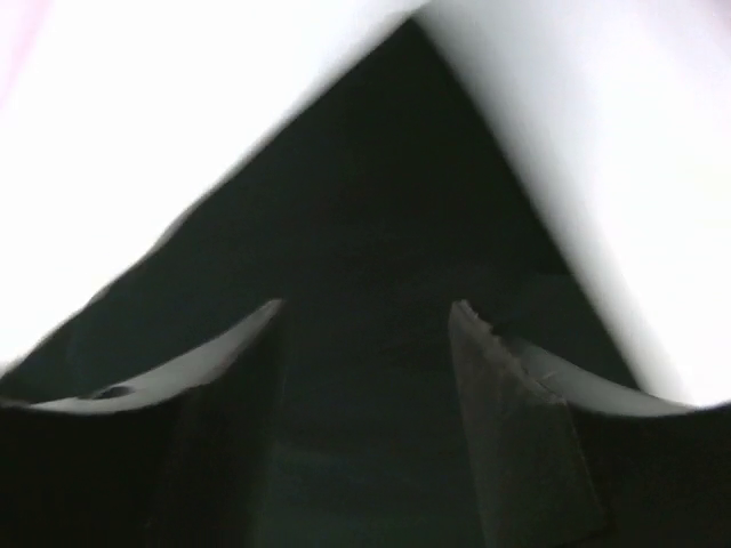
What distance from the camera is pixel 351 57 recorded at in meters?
0.233

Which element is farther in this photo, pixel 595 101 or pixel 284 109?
pixel 284 109

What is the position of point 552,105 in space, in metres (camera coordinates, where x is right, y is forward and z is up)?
(0.080, 0.195, 0.076)

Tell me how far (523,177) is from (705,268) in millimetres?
83

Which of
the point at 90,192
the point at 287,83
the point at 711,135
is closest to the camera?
the point at 711,135

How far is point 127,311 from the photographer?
362mm

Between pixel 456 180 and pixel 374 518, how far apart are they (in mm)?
211

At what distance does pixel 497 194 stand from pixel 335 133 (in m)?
0.095

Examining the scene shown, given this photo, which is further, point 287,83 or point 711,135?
point 287,83

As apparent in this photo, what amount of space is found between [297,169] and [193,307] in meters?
0.137

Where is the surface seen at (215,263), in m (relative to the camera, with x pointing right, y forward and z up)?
(-0.107, 0.307, 0.010)

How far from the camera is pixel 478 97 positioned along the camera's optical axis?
0.209 meters

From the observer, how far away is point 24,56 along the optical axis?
0.275 meters

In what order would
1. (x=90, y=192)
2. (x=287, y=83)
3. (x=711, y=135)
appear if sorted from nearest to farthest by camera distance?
(x=711, y=135) < (x=287, y=83) < (x=90, y=192)

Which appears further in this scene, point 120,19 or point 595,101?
point 120,19

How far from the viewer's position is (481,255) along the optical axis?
225 mm

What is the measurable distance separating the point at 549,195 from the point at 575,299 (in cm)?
5.0

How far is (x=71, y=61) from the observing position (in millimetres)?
295

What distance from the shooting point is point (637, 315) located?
195 mm

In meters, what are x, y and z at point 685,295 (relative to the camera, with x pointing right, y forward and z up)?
(0.132, 0.185, -0.007)

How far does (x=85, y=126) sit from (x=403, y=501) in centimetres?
35.9

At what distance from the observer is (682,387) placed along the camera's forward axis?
0.193 metres

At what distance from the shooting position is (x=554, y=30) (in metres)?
0.189
